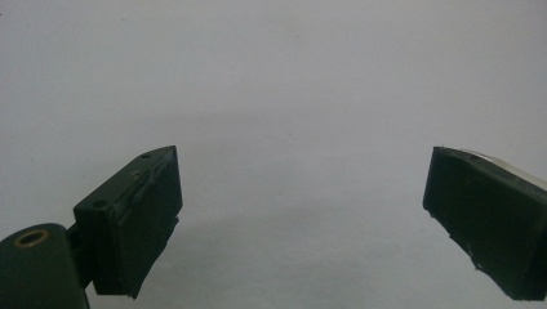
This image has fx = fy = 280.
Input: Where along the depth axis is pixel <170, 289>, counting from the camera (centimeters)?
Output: 10.5
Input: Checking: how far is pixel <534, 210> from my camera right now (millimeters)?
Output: 61
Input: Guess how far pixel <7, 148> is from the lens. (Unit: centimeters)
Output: 12.7
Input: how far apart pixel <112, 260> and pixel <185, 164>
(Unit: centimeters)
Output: 7.9
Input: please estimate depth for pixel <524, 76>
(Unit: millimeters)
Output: 238
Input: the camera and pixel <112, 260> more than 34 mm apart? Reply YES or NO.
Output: YES
